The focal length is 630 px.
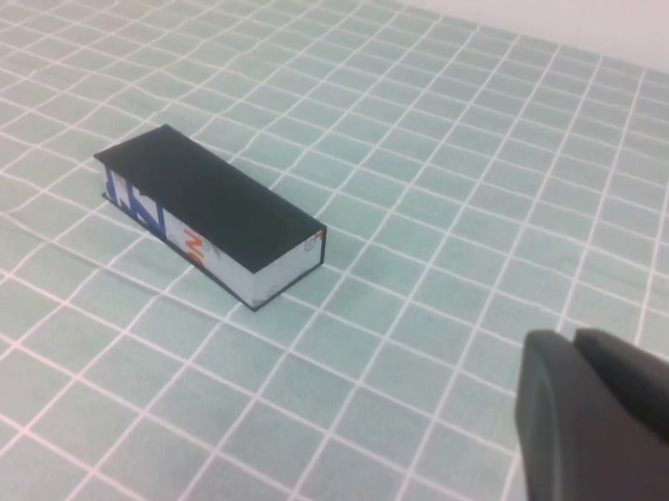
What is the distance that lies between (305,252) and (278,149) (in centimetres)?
16.6

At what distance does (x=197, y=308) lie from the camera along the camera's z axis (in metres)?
0.414

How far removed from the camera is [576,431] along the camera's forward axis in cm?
7.4

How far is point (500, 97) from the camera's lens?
660mm

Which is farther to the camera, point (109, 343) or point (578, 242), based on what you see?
point (578, 242)

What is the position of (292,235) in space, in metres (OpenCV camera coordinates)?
(-0.027, -0.019, 0.418)

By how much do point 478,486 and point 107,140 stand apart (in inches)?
16.33

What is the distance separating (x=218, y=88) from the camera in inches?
25.03

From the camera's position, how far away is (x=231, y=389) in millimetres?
370

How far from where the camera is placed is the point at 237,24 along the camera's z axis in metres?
0.752

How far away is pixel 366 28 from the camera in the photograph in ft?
2.507

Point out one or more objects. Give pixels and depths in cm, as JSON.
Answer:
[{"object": "case", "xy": [215, 212], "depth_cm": 42.8}]

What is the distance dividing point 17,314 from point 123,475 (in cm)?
13.9

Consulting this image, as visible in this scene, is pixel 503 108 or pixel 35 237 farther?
pixel 503 108

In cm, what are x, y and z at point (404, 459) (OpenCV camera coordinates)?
(3.9, 10.6, 34.4)

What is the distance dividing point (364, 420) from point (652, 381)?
280 millimetres

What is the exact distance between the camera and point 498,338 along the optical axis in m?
0.413

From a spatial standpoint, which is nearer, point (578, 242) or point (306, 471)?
point (306, 471)
